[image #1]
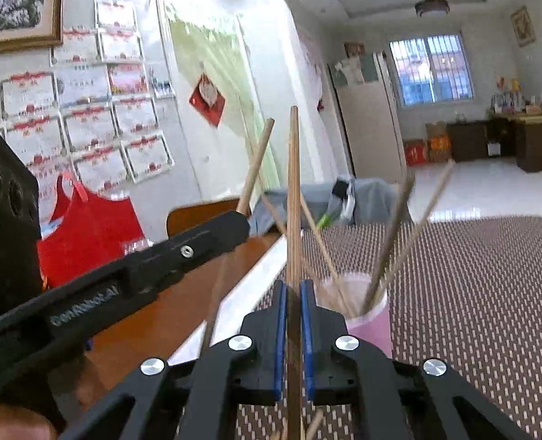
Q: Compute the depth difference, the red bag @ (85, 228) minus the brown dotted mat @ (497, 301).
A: 48.3cm
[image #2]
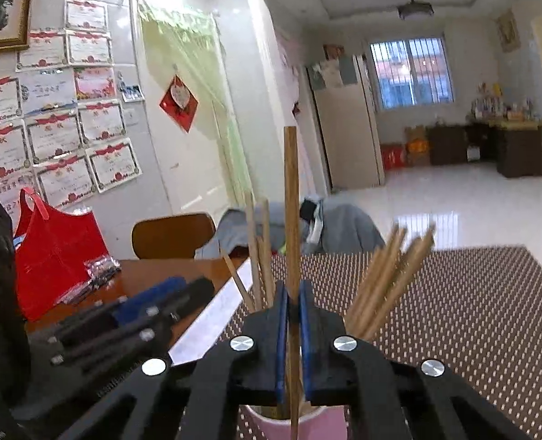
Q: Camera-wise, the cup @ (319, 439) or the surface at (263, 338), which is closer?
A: The surface at (263, 338)
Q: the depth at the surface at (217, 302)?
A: 52.9cm
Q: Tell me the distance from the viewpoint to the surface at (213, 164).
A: 211.2cm
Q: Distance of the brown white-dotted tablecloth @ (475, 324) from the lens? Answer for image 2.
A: 29.9cm
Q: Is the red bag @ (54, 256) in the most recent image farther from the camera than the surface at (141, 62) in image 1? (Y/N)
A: N
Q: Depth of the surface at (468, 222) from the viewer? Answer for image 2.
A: 198.5cm
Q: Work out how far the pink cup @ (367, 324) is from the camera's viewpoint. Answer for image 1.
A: 21.7cm
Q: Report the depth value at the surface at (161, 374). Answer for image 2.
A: 6.8cm
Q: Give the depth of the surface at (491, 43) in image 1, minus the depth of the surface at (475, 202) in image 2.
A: 54.4cm
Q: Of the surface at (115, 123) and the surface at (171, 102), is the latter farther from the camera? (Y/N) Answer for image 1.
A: Y
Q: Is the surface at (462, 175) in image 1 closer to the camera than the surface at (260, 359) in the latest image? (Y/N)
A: N
